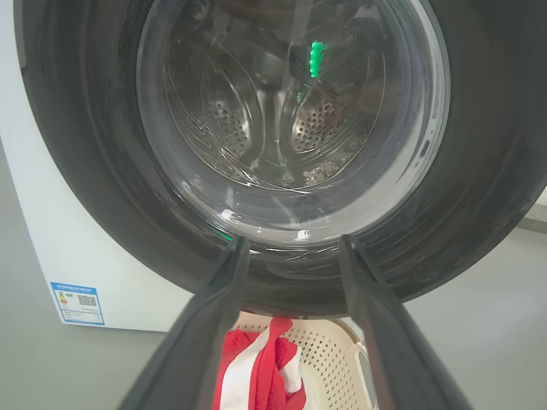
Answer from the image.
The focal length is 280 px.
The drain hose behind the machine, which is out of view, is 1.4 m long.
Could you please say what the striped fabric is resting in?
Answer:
In the laundry basket
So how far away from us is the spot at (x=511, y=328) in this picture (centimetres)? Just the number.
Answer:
79.4
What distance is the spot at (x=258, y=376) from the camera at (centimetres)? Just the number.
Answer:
36.8
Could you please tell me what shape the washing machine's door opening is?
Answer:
Round
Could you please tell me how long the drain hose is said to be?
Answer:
1.4 m
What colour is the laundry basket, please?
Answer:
The laundry basket is cream.
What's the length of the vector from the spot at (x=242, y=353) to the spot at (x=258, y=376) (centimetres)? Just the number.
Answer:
4.0
